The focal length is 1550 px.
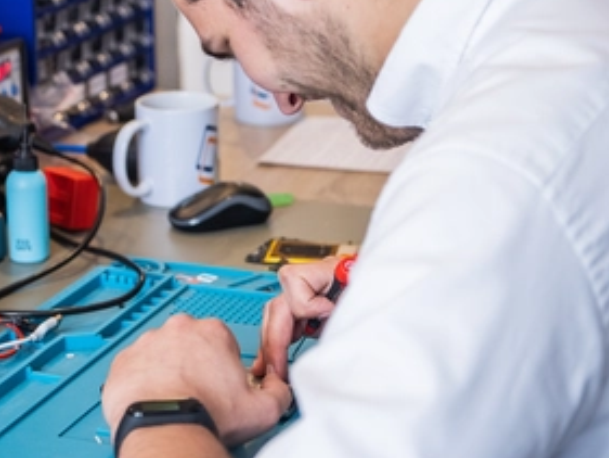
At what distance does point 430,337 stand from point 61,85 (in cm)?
133

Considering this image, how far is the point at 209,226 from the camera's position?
1.65 metres

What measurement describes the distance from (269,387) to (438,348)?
432mm

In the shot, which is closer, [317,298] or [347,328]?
[347,328]

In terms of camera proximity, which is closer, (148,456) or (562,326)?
(562,326)

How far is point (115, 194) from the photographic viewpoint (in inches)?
70.2

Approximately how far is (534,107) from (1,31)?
121 cm

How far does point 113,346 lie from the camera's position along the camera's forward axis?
133cm

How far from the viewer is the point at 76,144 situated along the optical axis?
6.42ft

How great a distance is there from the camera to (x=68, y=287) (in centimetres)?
146

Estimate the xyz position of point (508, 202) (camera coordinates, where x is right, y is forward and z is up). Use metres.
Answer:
(0.10, 0.77, 0.01)

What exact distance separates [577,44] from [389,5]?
0.47 feet

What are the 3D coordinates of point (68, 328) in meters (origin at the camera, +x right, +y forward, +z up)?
(-0.21, 1.36, -0.09)

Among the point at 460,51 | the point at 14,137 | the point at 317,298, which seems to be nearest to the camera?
the point at 460,51

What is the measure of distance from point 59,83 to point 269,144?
0.28m

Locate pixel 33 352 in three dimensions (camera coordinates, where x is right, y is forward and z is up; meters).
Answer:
(-0.23, 1.31, -0.11)

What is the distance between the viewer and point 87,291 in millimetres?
1457

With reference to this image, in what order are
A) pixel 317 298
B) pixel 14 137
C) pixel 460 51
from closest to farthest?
pixel 460 51
pixel 317 298
pixel 14 137

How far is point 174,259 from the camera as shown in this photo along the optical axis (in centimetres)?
157

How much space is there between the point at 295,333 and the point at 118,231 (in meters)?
0.43

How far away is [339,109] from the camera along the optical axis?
1.08 meters

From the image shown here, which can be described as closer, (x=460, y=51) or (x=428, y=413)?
(x=428, y=413)

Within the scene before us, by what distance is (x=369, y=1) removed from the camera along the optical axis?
961mm
